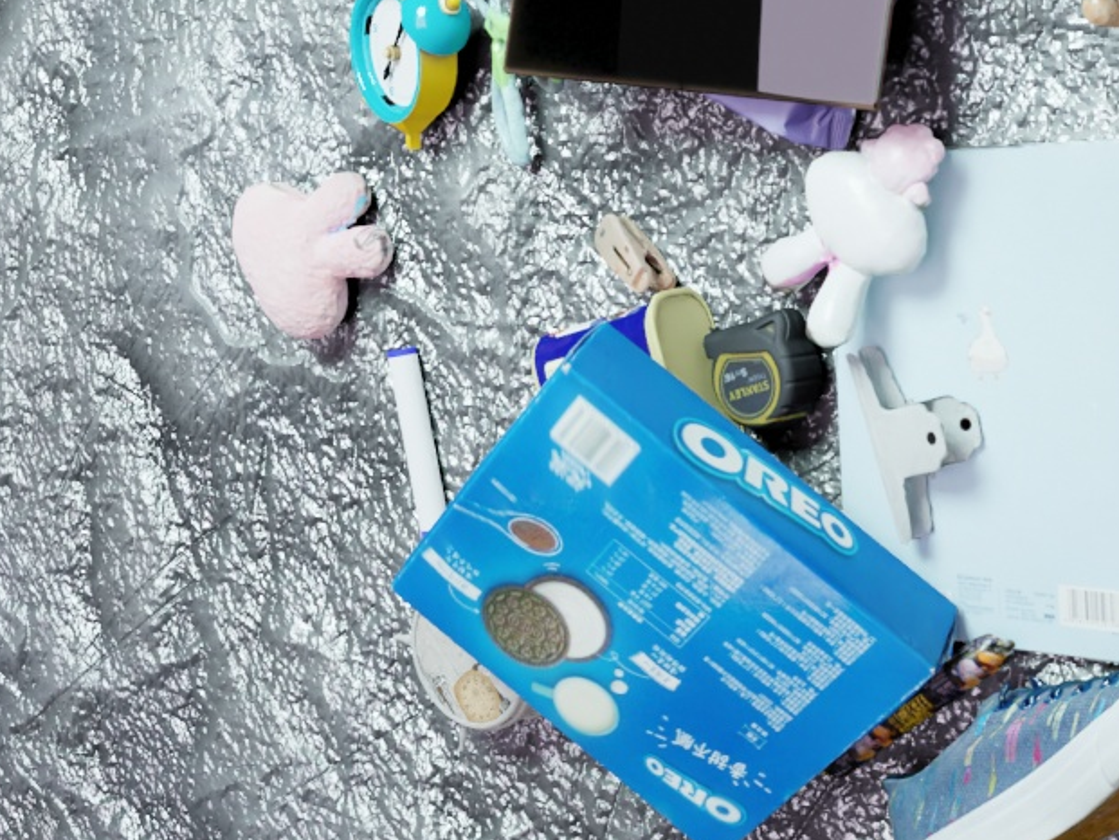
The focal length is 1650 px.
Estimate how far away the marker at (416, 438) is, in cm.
103.7
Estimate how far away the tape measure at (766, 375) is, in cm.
87.8
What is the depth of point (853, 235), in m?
0.81
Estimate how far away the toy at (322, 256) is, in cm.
105.5
